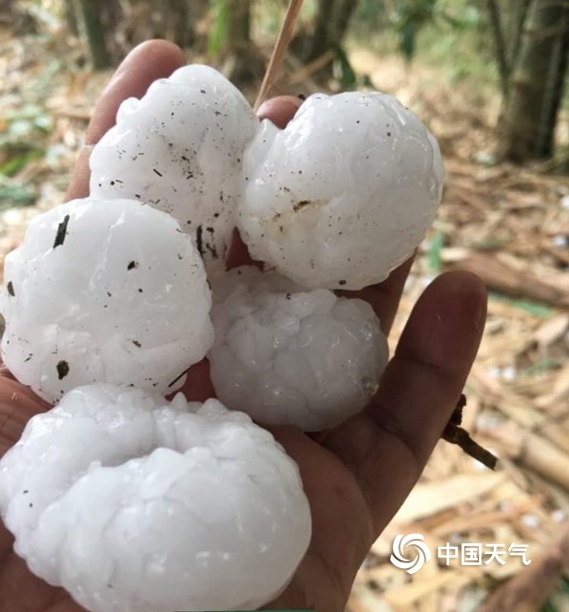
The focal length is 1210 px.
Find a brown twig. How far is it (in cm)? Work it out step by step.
Pixel: (466, 438)
Edge pixels: (451, 415), (490, 469)
Size in the image = √((490 − 451)² + (469 − 415)²) = 67 px
True size ≈ 2.0 cm
Distance = focal length × true size ÷ size in the image = 1210 × 2.0 ÷ 67 = 36.1 cm
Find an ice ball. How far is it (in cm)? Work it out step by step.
Pixel: (340, 191)
Edge pixels: (252, 254), (426, 128)
Size in the image = √((426 − 252)² + (254 − 128)²) = 215 px
True size ≈ 5.5 cm
Distance = focal length × true size ÷ size in the image = 1210 × 5.5 ÷ 215 = 31.0 cm
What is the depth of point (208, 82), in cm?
32.9
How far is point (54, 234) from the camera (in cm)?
29.9
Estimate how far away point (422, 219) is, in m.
0.317
